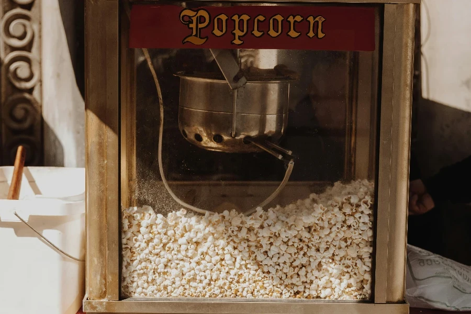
**Camera-to-red sign range in centimeters? A rough figure will do. Tell me briefly.**
Around 108 cm.

**Estimate the distance from the camera to the wooden stick. Measure in centimeters. A rough figure will do. Answer in a sentence.**
The depth is 132 cm.

**The red sign — how long is it in centimeters? A rough figure will do. Tell me briefly.**
Estimated 40 cm.

